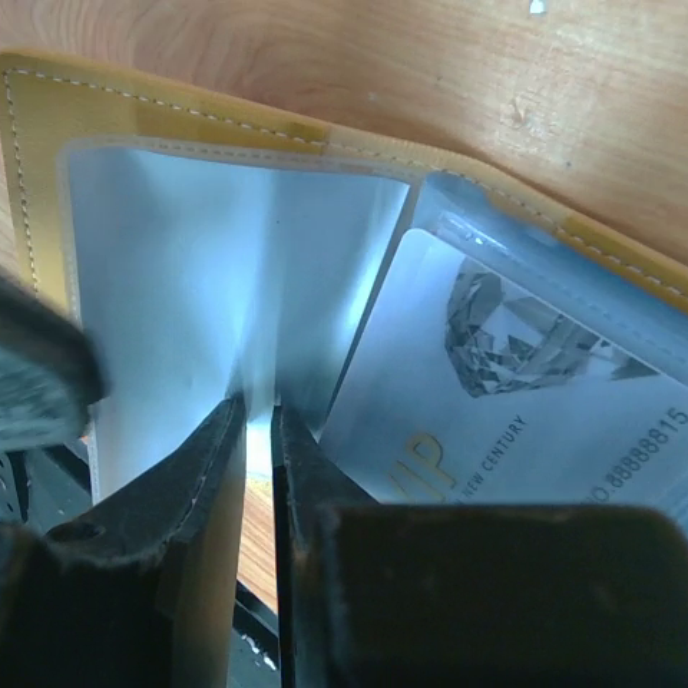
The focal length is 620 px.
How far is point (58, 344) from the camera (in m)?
0.09
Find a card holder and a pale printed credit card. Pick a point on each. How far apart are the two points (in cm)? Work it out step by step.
Card holder: pixel (75, 106), depth ≈ 16.5 cm
Pale printed credit card: pixel (500, 409), depth ≈ 10.4 cm
Gap in the image plane ≈ 11.9 cm
Depth gap = 16.5 - 10.4 = 6.1 cm
Total distance = √(gap in the image plane² + depth gap²) = √(11.9² + 6.1²) = 13.4 cm
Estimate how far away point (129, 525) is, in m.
0.08
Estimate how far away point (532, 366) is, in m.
0.10
